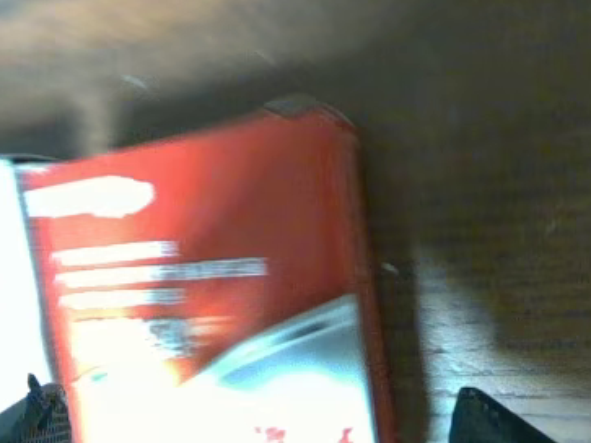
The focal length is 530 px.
The spot at x=290, y=39 appears at a camera distance of 4.8 inches.
The spot at x=453, y=337 has a depth from the camera of 4.6 inches.
The spot at x=41, y=64 is at a depth of 5.8 inches.
The scene depth at the spot at x=176, y=17 is 5.1 inches.
